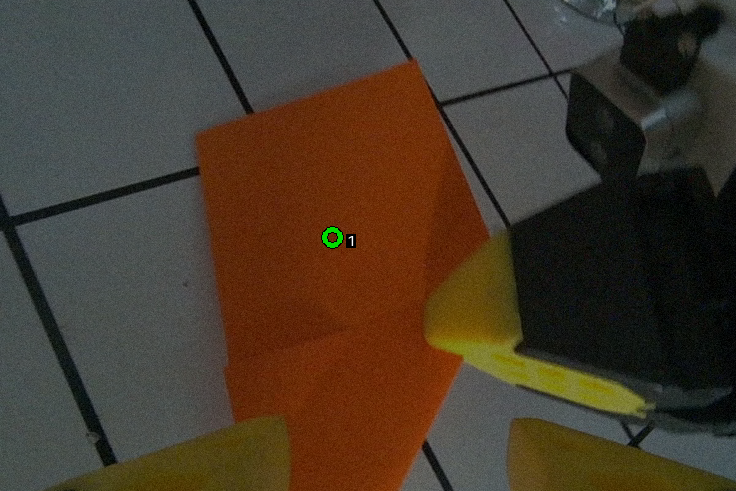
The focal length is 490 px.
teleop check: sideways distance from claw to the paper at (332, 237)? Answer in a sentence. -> The arm's lateral step to align the jaws with the paper at (332, 237) is 0.025 meters left.
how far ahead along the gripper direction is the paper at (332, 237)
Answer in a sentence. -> The remaining forward travel before the fingers are even with the paper at (332, 237) is 0.112 meters.
